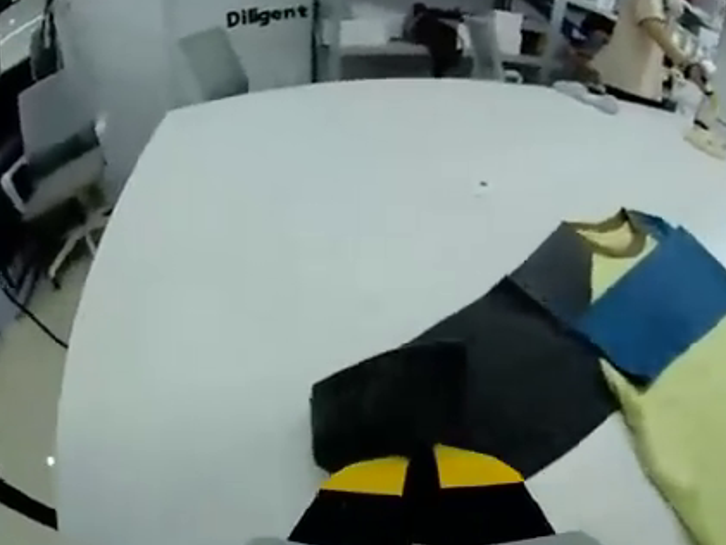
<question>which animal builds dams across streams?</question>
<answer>Beavers build dams across streams.</answer>
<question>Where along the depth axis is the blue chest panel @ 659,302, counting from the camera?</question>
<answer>Roughly 27.1 cm.</answer>
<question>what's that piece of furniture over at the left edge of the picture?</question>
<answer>It's an office chair.</answer>
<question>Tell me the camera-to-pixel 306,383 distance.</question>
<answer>Roughly 23.6 cm.</answer>
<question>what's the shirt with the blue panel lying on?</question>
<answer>a white table</answer>
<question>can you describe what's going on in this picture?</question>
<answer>A multicoloured shirt in dark grey, blue and pale yellow-green is spread out on a big white table, with black and yellow gripper fingers at the bottom edge. Behind the table there are shelves and someone in a light top, and an office chair sits off to the left.</answer>
